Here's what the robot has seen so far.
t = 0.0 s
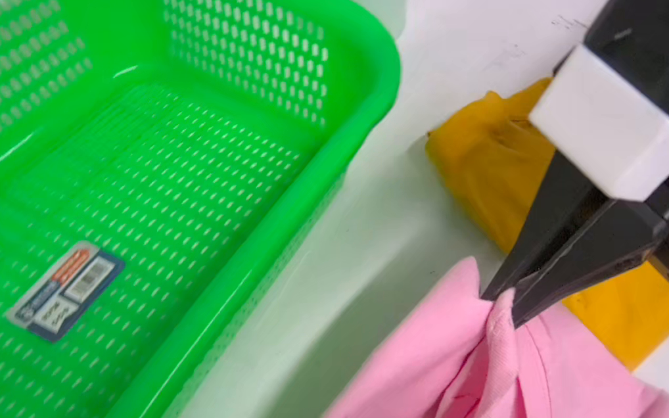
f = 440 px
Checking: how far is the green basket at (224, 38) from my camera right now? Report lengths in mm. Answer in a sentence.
Measured from the camera, the green basket at (224, 38) is 356 millimeters away.

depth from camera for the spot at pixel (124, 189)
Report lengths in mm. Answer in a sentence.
Along the camera's viewing axis, the spot at pixel (124, 189) is 341 millimeters out.

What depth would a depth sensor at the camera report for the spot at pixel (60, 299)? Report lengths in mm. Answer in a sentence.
From where the picture was taken, the spot at pixel (60, 299) is about 294 millimeters away.

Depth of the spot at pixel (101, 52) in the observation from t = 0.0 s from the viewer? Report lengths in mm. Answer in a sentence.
From the lens, the spot at pixel (101, 52) in the observation from t = 0.0 s is about 386 millimeters away.

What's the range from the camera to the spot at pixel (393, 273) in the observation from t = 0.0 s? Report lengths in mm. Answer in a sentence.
The distance between the lens and the spot at pixel (393, 273) in the observation from t = 0.0 s is 297 millimeters.

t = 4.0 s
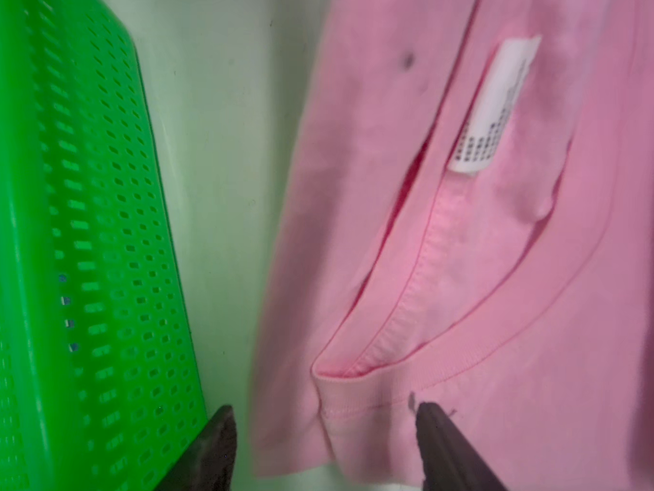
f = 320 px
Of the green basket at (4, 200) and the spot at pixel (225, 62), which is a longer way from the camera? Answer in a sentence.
As for the green basket at (4, 200) and the spot at pixel (225, 62), the farther away is the spot at pixel (225, 62).

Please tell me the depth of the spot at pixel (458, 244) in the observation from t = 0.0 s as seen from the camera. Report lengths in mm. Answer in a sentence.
From where the picture was taken, the spot at pixel (458, 244) in the observation from t = 0.0 s is about 308 millimeters away.

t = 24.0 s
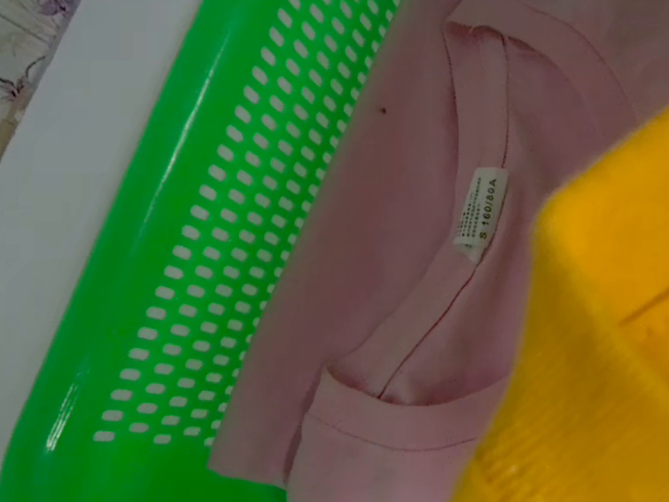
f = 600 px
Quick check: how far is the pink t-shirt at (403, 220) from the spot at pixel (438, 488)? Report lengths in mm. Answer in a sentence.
The pink t-shirt at (403, 220) and the spot at pixel (438, 488) sit about 109 millimeters from each other.

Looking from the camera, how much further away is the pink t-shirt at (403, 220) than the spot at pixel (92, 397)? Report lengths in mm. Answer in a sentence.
Relative to the camera, the pink t-shirt at (403, 220) is deeper than the spot at pixel (92, 397) by 43 millimeters.

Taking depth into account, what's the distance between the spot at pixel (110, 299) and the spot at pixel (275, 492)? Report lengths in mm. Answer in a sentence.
The distance of the spot at pixel (110, 299) from the spot at pixel (275, 492) is about 105 millimeters.

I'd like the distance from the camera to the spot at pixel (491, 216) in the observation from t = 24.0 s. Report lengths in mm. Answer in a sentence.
The distance between the lens and the spot at pixel (491, 216) in the observation from t = 24.0 s is 248 millimeters.

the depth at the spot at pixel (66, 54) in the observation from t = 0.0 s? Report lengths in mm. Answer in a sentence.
The depth of the spot at pixel (66, 54) in the observation from t = 0.0 s is 370 millimeters.

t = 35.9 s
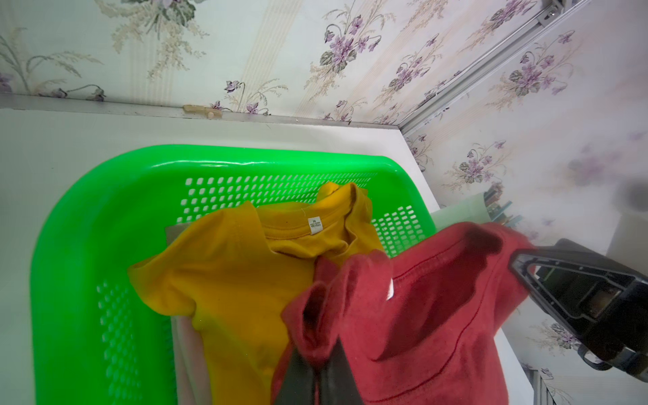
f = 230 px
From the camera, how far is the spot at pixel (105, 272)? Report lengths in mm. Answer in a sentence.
The estimated depth of the spot at pixel (105, 272) from the camera is 123 millimeters.

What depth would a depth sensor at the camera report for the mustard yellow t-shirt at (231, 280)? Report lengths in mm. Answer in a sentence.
The z-distance from the camera to the mustard yellow t-shirt at (231, 280) is 177 millimeters.

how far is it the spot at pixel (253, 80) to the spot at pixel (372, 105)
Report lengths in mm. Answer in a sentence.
Between the spot at pixel (253, 80) and the spot at pixel (372, 105), the distance is 315 millimeters.

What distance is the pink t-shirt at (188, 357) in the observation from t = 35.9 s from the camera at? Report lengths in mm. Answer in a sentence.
Along the camera's viewing axis, the pink t-shirt at (188, 357) in the observation from t = 35.9 s is 156 millimeters out.

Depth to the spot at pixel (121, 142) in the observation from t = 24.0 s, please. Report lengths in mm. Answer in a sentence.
The spot at pixel (121, 142) in the observation from t = 24.0 s is at a depth of 368 millimeters.

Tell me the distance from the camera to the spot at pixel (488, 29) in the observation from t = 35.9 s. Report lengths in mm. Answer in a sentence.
In camera coordinates, the spot at pixel (488, 29) in the observation from t = 35.9 s has a depth of 469 millimeters.

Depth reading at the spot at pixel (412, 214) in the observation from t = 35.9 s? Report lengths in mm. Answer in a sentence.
The camera sees the spot at pixel (412, 214) in the observation from t = 35.9 s at a depth of 337 millimeters.

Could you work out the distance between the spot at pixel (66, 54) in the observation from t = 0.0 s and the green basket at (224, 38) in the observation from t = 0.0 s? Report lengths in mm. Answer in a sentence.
Measured point to point, the spot at pixel (66, 54) in the observation from t = 0.0 s and the green basket at (224, 38) in the observation from t = 0.0 s are 105 millimeters apart.

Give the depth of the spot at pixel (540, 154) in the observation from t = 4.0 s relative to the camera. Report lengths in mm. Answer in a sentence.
The distance from the camera to the spot at pixel (540, 154) in the observation from t = 4.0 s is 110 millimeters.

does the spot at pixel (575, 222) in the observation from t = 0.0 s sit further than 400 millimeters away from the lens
Nope.

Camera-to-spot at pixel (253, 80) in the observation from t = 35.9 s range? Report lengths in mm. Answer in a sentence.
Along the camera's viewing axis, the spot at pixel (253, 80) in the observation from t = 35.9 s is 310 millimeters out.

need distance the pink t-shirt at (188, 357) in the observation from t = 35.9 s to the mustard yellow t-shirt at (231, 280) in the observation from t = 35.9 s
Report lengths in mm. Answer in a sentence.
The distance from the pink t-shirt at (188, 357) in the observation from t = 35.9 s to the mustard yellow t-shirt at (231, 280) in the observation from t = 35.9 s is 52 millimeters.

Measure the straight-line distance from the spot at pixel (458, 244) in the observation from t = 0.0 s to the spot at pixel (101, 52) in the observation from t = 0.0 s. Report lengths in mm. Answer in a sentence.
The distance of the spot at pixel (458, 244) in the observation from t = 0.0 s from the spot at pixel (101, 52) in the observation from t = 0.0 s is about 289 millimeters.

